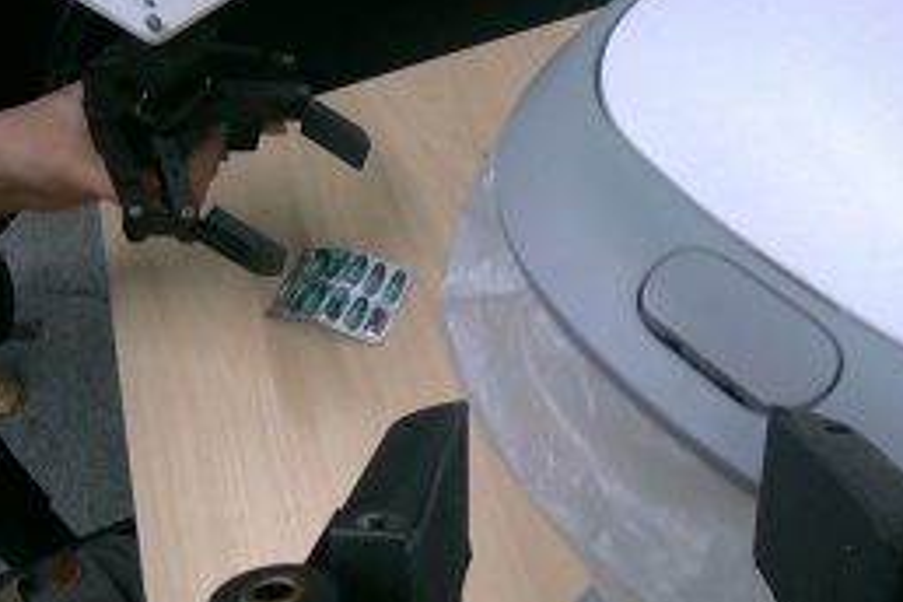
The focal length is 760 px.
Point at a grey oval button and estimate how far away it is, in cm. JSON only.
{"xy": [736, 327], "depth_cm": 14.4}
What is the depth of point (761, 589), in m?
0.145
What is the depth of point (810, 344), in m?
0.140
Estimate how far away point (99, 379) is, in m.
1.239
